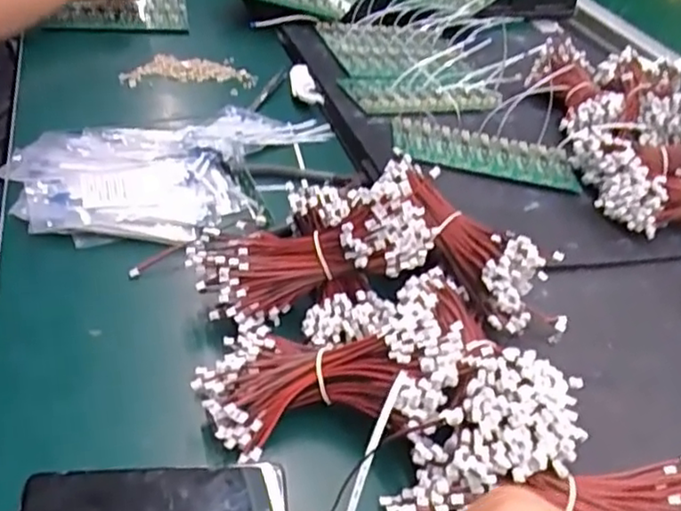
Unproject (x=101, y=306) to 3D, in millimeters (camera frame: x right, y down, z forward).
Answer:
(-185, 40, 506)

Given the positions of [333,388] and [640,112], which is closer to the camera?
[333,388]

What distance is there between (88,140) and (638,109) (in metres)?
0.578

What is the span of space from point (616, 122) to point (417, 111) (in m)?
0.211

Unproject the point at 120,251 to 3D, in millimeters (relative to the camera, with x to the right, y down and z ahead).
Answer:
(-185, -3, 548)

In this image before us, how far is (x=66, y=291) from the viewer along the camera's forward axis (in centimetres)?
51.6

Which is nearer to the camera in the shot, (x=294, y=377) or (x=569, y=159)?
(x=294, y=377)

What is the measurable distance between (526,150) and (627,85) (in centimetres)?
16.3

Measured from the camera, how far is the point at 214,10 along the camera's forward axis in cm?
91.4

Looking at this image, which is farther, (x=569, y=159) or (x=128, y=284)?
(x=569, y=159)

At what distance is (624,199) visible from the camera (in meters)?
0.644

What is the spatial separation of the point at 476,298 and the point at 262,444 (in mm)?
199

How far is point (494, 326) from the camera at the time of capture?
0.499 metres

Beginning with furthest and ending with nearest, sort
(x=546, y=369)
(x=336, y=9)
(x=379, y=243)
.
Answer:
(x=336, y=9) > (x=379, y=243) > (x=546, y=369)

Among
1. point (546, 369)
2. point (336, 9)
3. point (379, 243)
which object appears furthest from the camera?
point (336, 9)

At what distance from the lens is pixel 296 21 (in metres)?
0.859

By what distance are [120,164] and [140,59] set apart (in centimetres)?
27.4

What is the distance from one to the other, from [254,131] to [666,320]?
435 mm

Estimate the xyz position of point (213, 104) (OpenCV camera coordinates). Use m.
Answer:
(-0.143, -0.169, 0.735)

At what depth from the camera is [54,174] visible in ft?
1.897

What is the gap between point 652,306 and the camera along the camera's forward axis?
580 mm

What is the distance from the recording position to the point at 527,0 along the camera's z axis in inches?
42.48

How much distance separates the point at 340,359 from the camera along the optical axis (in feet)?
1.424
